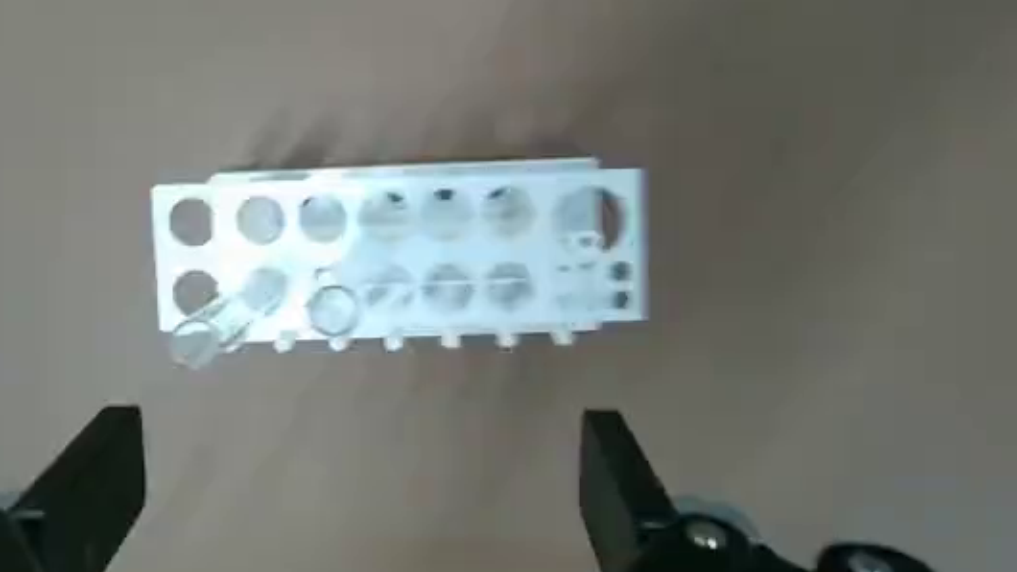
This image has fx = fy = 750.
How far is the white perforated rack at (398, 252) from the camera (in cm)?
34.4
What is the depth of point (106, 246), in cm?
44.4
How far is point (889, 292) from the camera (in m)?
0.43
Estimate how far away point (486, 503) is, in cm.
44.6
